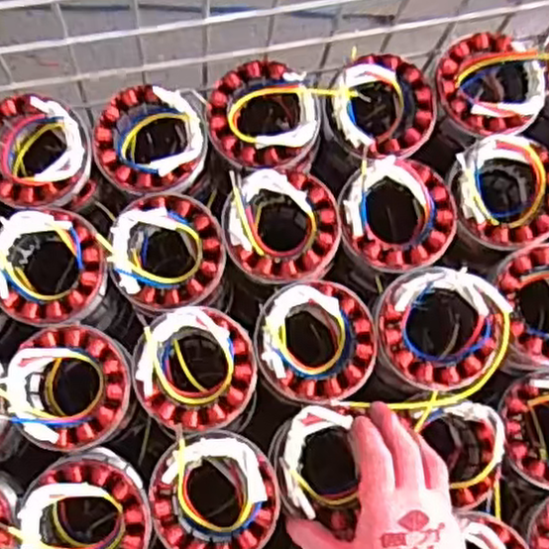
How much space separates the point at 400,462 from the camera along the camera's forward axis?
0.473 metres

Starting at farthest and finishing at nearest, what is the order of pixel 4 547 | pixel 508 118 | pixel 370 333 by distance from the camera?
pixel 508 118 > pixel 370 333 > pixel 4 547

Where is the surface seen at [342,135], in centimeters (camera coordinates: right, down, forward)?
(5.2, -10.8, 55.9)

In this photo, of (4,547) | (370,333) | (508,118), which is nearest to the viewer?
(4,547)

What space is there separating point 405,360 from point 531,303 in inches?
6.98

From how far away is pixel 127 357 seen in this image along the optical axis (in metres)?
0.502

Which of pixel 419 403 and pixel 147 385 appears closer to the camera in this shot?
pixel 147 385

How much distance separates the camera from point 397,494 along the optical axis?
1.502 ft

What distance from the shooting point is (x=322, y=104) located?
567mm

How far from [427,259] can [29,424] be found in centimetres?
31.1

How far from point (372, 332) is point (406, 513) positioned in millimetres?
132

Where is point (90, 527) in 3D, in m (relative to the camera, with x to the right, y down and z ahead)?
(-0.148, 0.203, 0.569)

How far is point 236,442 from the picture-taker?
48.7 cm

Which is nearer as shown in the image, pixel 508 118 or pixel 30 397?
pixel 30 397

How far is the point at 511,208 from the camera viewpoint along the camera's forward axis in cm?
63.9

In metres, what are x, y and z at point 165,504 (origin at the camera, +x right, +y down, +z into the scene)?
(-0.074, 0.156, 0.485)

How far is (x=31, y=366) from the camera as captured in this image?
0.490m

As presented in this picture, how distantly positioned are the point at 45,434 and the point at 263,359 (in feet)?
0.522

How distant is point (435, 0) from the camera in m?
1.139

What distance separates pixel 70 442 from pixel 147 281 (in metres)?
0.125

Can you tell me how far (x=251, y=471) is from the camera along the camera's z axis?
0.478 meters

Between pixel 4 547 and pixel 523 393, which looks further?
pixel 523 393

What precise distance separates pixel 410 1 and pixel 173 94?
28.54 inches
